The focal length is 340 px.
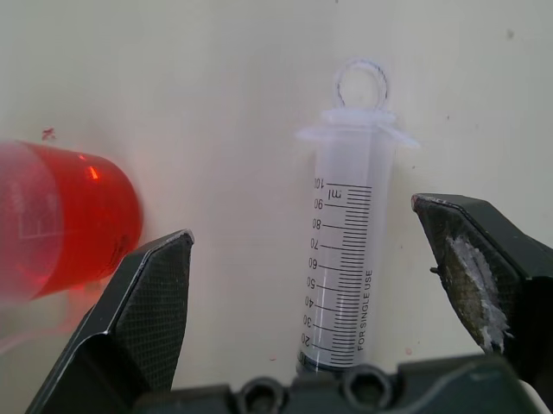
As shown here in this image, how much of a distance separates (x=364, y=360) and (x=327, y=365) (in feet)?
0.053

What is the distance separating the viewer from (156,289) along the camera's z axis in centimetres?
7.5

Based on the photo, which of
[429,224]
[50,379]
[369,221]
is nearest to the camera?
[50,379]

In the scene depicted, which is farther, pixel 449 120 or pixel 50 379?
pixel 449 120

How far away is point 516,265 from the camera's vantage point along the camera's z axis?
0.061 m

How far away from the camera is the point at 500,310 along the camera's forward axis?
0.213 feet

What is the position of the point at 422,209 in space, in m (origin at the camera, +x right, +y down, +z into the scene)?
(0.042, 0.001, 0.096)

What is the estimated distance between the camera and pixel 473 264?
0.236 feet

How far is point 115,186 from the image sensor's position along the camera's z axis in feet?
0.561

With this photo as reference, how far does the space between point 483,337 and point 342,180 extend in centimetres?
7.6

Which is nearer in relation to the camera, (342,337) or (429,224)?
(429,224)

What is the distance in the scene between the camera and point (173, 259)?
88 mm

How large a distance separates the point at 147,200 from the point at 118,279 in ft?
0.396

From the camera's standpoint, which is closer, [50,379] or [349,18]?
[50,379]

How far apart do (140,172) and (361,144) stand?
118 mm

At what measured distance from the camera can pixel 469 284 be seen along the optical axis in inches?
2.92

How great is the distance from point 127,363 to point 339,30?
0.153m

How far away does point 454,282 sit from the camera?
3.19 inches

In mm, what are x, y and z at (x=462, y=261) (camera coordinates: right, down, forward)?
(42, 13, 76)

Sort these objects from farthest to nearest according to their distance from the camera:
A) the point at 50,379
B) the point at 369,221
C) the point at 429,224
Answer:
the point at 369,221, the point at 429,224, the point at 50,379

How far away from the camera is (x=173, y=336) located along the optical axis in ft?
0.258

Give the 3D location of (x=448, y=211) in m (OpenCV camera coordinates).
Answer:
(0.042, 0.001, 0.081)

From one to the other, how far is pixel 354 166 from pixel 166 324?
0.090 meters
